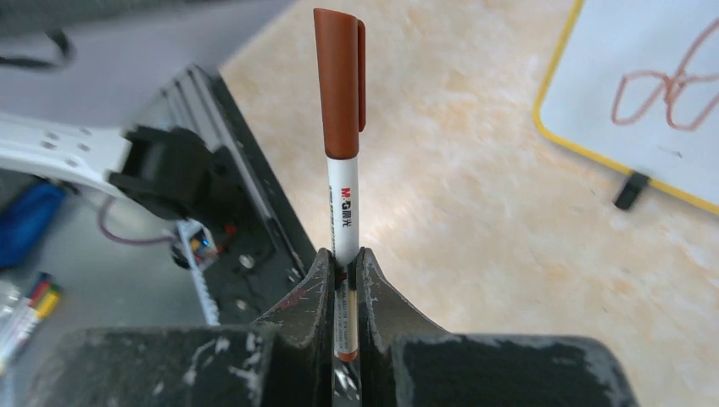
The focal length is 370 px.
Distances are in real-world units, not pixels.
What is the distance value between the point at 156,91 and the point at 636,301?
2.421 ft

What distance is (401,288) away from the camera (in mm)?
361

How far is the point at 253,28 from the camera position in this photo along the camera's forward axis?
25.03 inches

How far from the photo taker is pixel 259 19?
628mm

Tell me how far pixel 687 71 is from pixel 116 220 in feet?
2.29

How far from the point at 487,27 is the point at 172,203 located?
39.9 centimetres

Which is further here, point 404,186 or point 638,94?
point 404,186

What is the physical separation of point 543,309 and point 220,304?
0.34 meters

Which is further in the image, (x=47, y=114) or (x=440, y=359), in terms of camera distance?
(x=47, y=114)

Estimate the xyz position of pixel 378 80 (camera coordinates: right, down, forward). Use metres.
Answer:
(0.024, -0.158, 0.462)

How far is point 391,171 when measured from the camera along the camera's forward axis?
41.1cm

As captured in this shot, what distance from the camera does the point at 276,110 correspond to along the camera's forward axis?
1.697 ft

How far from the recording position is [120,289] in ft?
1.69

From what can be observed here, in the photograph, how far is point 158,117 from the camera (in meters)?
0.63

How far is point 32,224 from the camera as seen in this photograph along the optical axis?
628 millimetres

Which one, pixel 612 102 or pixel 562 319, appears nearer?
pixel 612 102

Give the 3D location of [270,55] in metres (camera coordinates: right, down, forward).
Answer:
(-0.139, -0.233, 0.566)

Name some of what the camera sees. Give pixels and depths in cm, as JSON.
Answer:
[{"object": "brown-capped marker", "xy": [342, 85], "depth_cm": 10.6}]
